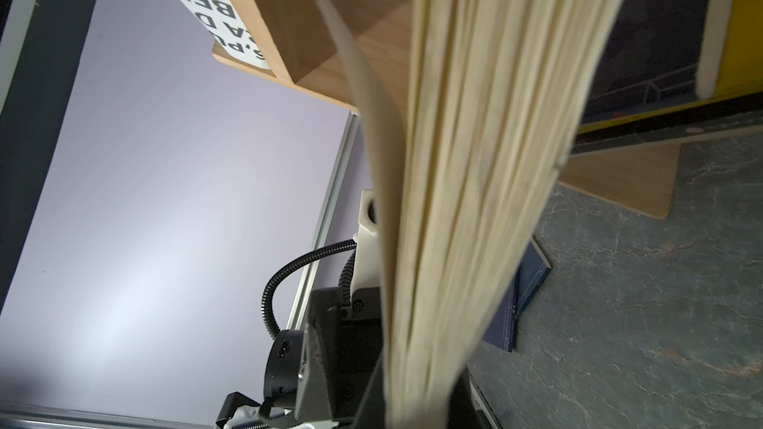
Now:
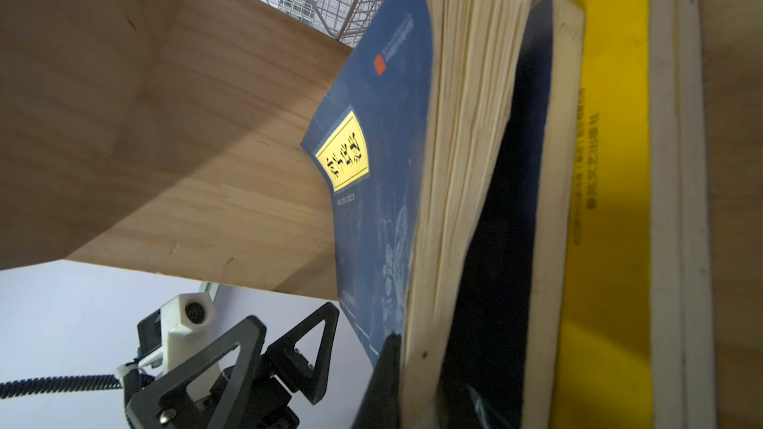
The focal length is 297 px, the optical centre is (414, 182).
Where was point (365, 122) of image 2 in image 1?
out of view
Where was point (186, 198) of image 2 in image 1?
[362, 50]
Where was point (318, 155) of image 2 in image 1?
hidden
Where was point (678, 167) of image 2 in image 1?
out of view
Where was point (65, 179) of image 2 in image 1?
[305, 14]
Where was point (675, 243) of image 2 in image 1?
out of view
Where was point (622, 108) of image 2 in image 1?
out of view
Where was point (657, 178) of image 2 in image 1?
out of view
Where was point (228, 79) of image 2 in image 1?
out of view
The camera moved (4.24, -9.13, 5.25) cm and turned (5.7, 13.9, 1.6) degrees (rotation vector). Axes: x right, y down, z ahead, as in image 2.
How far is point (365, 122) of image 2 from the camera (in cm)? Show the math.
In image 1: out of view, so can't triangulate
Estimated depth ~ 12.3 cm
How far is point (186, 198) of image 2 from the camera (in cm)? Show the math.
In image 1: (362, 50)
Lens distortion: small, but non-square pixels can throw off triangulation
Estimated depth ~ 20.0 cm
